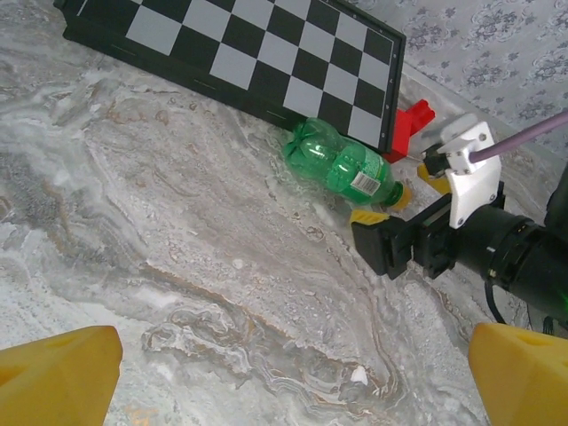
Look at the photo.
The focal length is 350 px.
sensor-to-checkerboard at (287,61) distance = 37.7 cm
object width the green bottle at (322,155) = 5.7 cm
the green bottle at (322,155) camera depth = 34.6 cm
